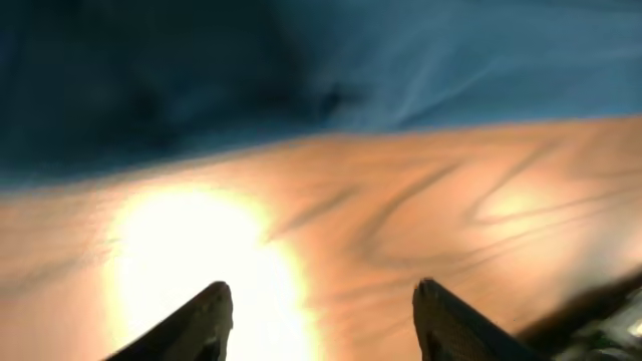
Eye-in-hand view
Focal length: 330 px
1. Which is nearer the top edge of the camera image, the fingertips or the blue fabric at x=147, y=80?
the blue fabric at x=147, y=80
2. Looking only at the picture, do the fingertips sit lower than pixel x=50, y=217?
yes
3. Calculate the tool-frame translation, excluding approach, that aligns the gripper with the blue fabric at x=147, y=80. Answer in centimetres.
left 7.2 centimetres and up 5.1 centimetres
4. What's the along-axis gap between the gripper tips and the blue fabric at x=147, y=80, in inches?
2.6 inches
